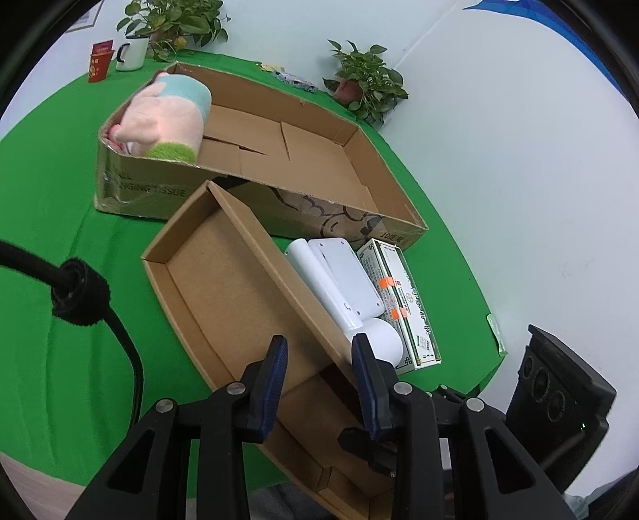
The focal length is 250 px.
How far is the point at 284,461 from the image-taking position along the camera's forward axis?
127 millimetres

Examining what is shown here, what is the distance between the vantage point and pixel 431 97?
78.8 centimetres

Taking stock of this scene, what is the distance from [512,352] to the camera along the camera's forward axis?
1.679ft

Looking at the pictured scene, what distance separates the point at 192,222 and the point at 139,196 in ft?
0.269

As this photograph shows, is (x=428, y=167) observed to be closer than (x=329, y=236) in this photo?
No

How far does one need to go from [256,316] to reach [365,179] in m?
0.434

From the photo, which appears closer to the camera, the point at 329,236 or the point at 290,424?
the point at 290,424

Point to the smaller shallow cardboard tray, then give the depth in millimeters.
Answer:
(224, 292), 164 millimeters

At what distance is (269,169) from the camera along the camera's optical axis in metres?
0.355

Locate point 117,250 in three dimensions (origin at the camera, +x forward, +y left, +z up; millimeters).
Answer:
(171, 188, 24)

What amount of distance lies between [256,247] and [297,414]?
4.37 inches

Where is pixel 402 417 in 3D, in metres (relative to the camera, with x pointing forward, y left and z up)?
(0.070, -0.028, -0.047)

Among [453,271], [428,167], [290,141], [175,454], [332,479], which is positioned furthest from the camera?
[428,167]

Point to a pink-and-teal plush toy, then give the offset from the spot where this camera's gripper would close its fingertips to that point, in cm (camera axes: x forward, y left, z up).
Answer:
(168, 118), offset (3.2, 14.1, 18.2)

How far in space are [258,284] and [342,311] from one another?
9.5 cm

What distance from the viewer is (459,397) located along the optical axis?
0.597 ft

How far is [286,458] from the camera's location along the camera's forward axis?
130 millimetres

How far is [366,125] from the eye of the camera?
1.010 m

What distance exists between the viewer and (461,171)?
27.61 inches
